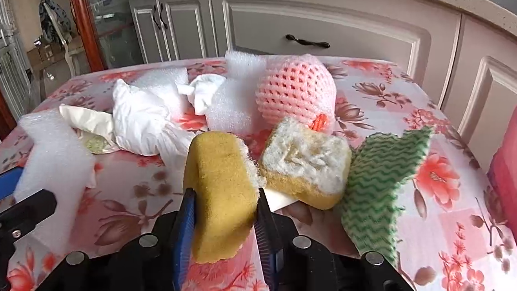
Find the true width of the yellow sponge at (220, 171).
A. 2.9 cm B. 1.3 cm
A.
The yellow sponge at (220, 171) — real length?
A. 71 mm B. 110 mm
A.
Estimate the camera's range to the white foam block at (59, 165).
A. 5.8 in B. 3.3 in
A.
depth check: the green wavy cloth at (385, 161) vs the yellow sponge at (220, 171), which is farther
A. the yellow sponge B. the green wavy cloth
B.
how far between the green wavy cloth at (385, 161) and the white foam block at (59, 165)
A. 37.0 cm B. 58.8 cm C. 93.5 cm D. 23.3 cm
D.
